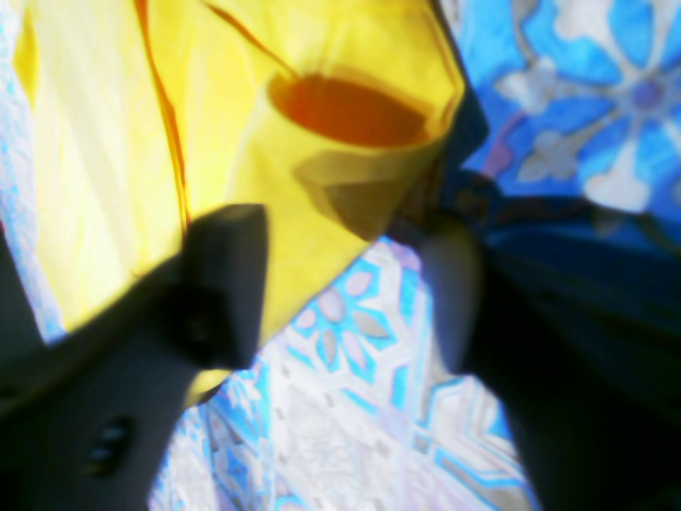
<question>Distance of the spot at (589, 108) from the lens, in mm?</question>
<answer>Depth: 92 mm.</answer>
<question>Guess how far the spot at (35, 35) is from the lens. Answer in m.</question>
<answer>About 0.377 m from the camera.</answer>
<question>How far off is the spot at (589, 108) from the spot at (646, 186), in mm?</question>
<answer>Estimated: 22 mm.</answer>
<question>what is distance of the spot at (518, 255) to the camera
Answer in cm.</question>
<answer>11.1 cm, roughly.</answer>
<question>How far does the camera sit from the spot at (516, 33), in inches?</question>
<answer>3.9 in, roughly.</answer>
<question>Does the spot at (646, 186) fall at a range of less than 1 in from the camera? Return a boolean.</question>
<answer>false</answer>
